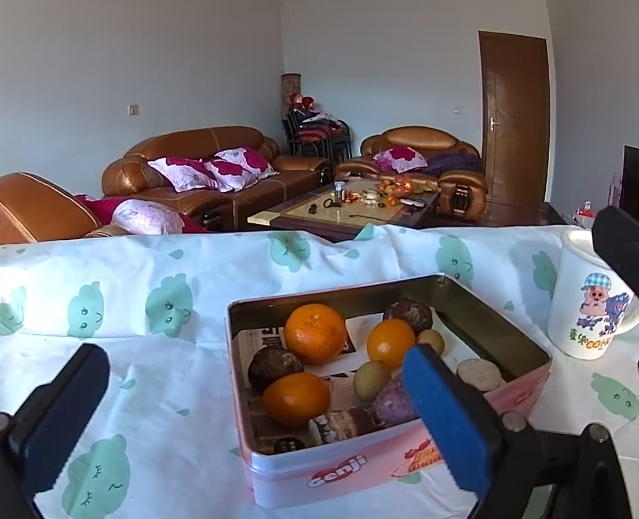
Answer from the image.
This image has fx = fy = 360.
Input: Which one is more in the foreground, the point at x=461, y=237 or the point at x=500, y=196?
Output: the point at x=461, y=237
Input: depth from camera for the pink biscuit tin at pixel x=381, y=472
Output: approx. 0.164 metres
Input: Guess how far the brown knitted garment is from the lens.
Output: This image doesn't seem to have a brown knitted garment in it.
